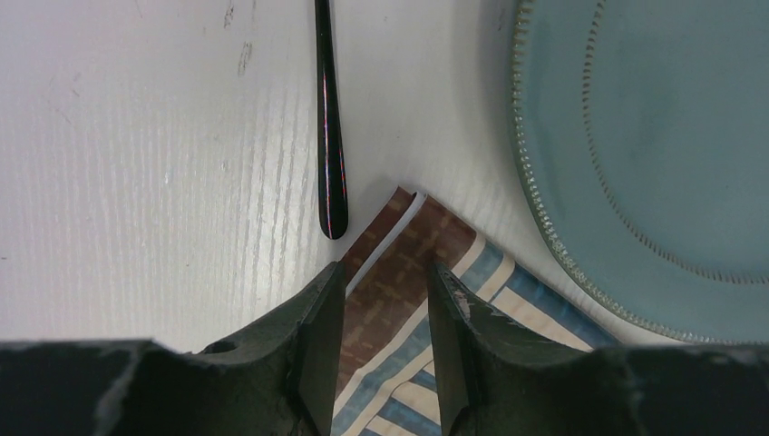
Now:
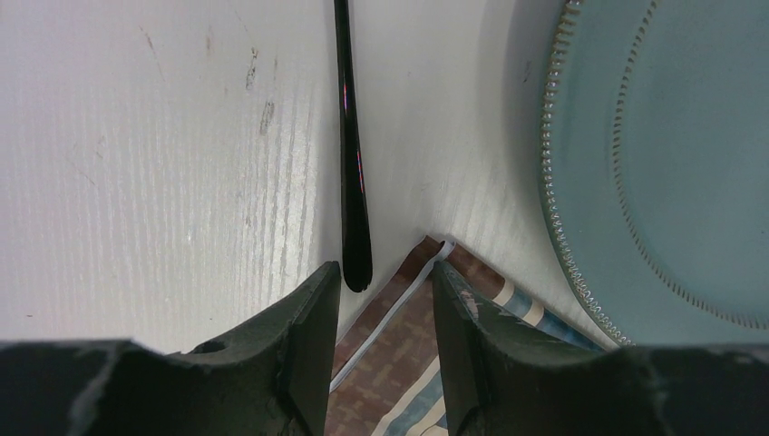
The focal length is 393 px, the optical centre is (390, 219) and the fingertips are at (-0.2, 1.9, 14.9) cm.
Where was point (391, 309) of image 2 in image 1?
[363, 265]
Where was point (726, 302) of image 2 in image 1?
[692, 254]
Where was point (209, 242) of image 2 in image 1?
[187, 185]
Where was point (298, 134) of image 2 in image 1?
[276, 78]
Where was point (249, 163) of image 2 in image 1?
[227, 106]
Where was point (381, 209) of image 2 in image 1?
[357, 155]
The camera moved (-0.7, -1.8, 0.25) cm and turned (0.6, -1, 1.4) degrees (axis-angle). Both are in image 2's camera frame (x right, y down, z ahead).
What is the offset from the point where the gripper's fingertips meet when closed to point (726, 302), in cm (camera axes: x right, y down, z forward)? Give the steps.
Match in image 1: (692, 254)
Lens distortion: small
Corrected for the turn = (692, 254) rotated by (-0.6, 1, -1.4) degrees = (704, 251)
Shift in y = 251 - 302 = -51 px
Pixels from centre = 251 - 219 = 32 px
Depth = (focal length * move down - pixels from centre * move ahead) / shift = (393 * (-1.8) - 32 * 0.25) / (-51) = (-707.4 - 8) / (-51) = -715.4 / (-51) = 14.0 cm
Right of the camera = (x - centre x) * depth / focal length = (726 - 390) * 14.0 / 393 = 12.0 cm
Down from the camera = (y - centre y) * depth / focal length = (302 - 219) * 14.0 / 393 = 3.0 cm
Offset = (right, down, depth) - fingertips = (12.0, 3.0, 14.0) - (-0.2, 1.9, 14.9) = (12.2, 1.1, -0.9) cm
Would the fingertips close on that exact spot? no
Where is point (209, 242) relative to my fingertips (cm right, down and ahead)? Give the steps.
Match in image 1: (187, 185)
Lens distortion: small
Corrected for the turn = (187, 185) rotated by (-0.6, 1, -1.4) degrees = (195, 194)
Shift in y = 194 - 242 = -48 px
Pixels from centre = 194 - 219 = -25 px
Depth = (focal length * move down - pixels from centre * move ahead) / shift = (393 * (-1.8) - (-25) * 0.25) / (-48) = (-707.4 - (-6.25)) / (-48) = -701.15 / (-48) = 14.6 cm
Right of the camera = (x - centre x) * depth / focal length = (209 - 390) * 14.6 / 393 = -6.7 cm
Down from the camera = (y - centre y) * depth / focal length = (242 - 219) * 14.6 / 393 = 0.9 cm
Offset = (right, down, depth) - fingertips = (-6.7, 0.9, 14.6) - (-0.2, 1.9, 14.9) = (-6.5, -1.0, -0.3) cm
Would the fingertips close on that exact spot? no
